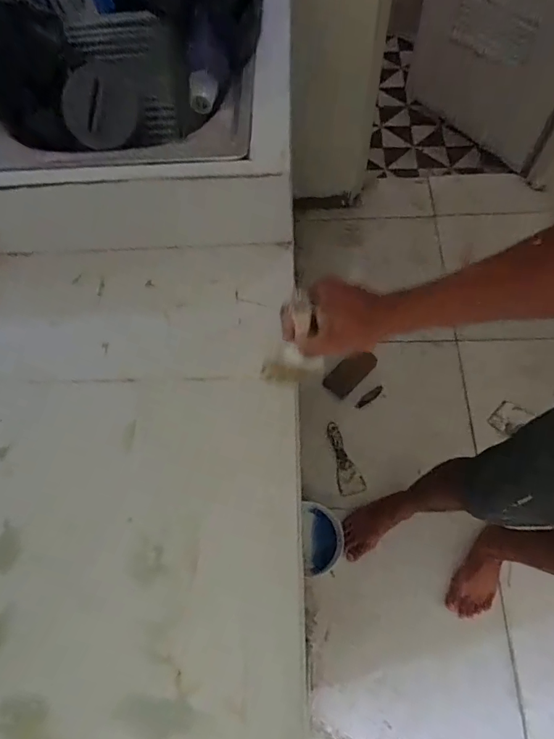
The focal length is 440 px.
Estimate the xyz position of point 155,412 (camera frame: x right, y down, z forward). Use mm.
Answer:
(-176, 63, 630)

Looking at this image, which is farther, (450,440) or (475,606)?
(450,440)

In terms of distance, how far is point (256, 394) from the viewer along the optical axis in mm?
665

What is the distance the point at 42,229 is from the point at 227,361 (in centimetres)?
35.5

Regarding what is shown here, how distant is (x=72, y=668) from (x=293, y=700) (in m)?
0.24

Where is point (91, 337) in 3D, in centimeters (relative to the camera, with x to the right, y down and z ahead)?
(-26.2, -4.5, 61.6)

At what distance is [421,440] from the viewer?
1.22m

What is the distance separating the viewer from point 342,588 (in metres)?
1.09

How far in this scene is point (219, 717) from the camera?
442mm

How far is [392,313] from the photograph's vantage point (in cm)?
45.5

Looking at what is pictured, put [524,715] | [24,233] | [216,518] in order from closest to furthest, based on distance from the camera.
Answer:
[216,518], [24,233], [524,715]

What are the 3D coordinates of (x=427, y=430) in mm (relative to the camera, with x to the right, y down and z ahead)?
(424, 173, 1225)

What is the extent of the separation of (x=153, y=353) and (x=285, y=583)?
36.5 centimetres

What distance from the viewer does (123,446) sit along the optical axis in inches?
23.79

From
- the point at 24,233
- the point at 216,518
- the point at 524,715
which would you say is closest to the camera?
the point at 216,518

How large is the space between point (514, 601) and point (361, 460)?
0.48 metres

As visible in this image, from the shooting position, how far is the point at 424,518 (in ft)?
3.57

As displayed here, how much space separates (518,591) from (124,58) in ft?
4.29

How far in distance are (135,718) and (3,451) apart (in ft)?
1.11

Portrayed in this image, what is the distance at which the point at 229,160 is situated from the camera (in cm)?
54.2

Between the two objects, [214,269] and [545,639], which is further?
[545,639]

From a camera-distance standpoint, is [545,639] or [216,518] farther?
[545,639]

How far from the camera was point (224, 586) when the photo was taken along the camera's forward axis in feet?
1.82
